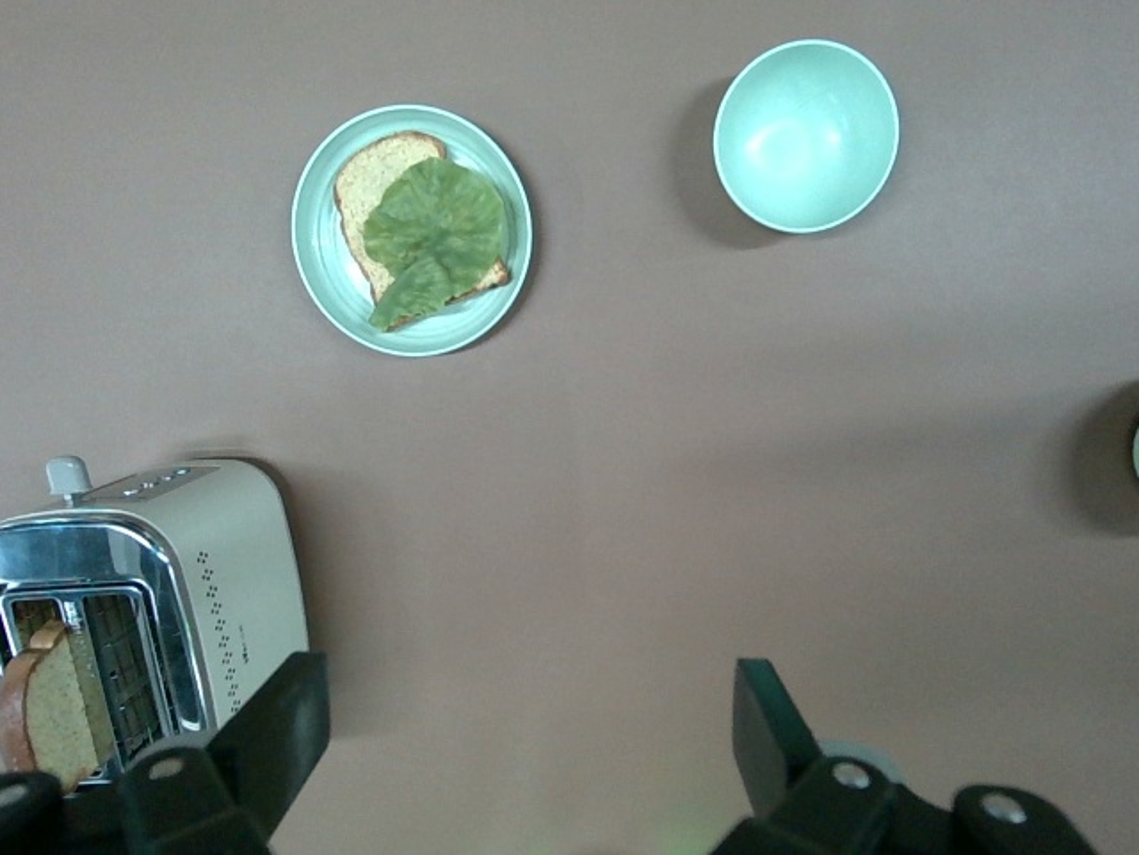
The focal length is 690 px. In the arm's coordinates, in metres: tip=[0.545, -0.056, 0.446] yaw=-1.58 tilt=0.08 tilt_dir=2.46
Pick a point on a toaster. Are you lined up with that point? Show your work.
Toaster: at (164, 565)
Where the gripper would land: (590, 427)
Error right in the image ~ -0.285 m
Error up in the image ~ -0.066 m
Image right, in the arm's axes = (cos(yaw), sin(yaw)) = (cos(-1.58), sin(-1.58)) = (-0.009, -1.000)
Image up, in the arm's axes = (-sin(yaw), cos(yaw)) = (1.000, -0.009)
Move = error right * image right + error up * image up = -0.285 * (-0.009, -1.000) + (-0.066) * (1.000, -0.009) = (-0.063, 0.286) m
Target = tip + move = (0.545, -0.056) + (-0.063, 0.286) = (0.482, 0.230) m
Length of the move = sqrt((-0.063)**2 + 0.286**2) = 0.293 m
Lined up (within 0.02 m)? 0.293 >= 0.02, so no
